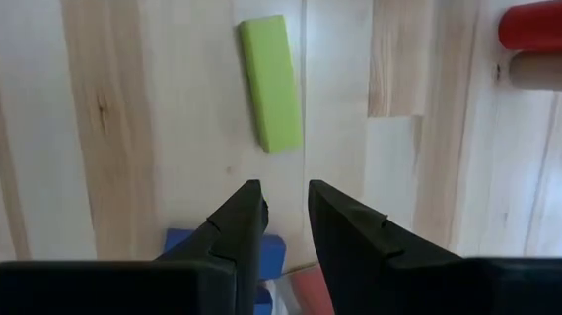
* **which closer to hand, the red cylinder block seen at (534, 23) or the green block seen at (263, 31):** the green block
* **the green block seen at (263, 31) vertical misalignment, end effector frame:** up 4.9 cm
